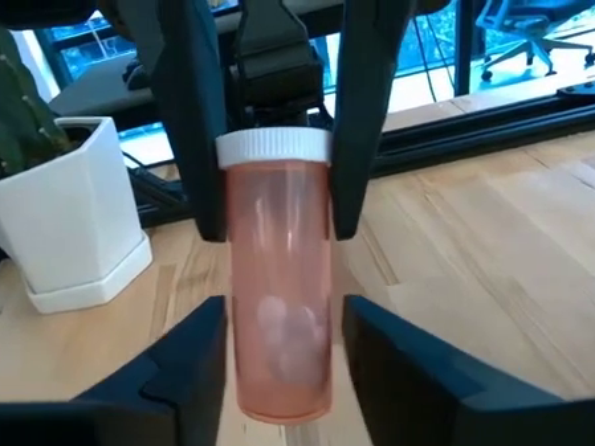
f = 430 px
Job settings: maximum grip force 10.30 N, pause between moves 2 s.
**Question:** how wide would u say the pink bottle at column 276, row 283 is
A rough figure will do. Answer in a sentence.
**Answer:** The real width of the pink bottle at column 276, row 283 is roughly 1 in.

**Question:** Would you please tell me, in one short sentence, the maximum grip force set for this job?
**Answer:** The maximum grip force is set to 10.30 N.

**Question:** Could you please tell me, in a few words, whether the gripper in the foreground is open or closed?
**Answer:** Open, with fingers apart

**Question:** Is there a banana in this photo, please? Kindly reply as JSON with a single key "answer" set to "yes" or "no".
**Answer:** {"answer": "no"}

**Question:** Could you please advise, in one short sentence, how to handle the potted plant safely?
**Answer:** Hold it by its white pot and avoid touching the cactus, as it may have sharp spines.

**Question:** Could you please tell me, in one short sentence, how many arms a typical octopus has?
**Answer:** A typical octopus has eight arms.

